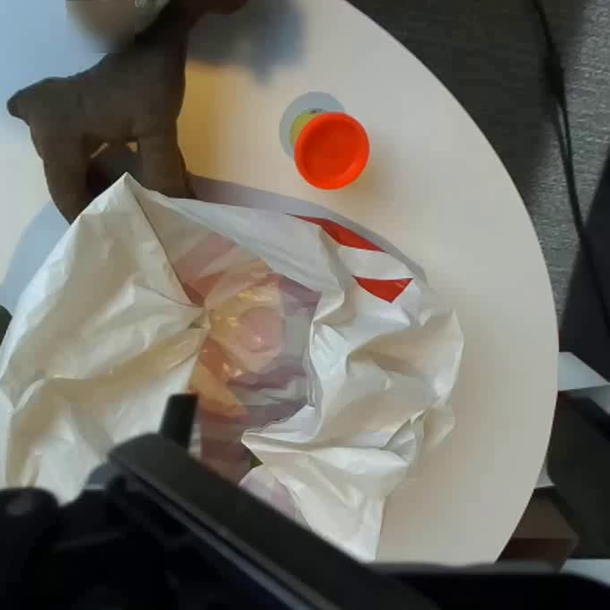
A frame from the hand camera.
Would it be wrong to deny that the brown moose at [116, 111] is to the right of the red-orange lid at [331, 149], from the camera's perspective?
(1) no
(2) yes
(1) no
If the robot visits the brown moose at [116, 111] first and then the red-orange lid at [331, 149], which way does it travel between them, right or left?
(1) right
(2) left
(1) right
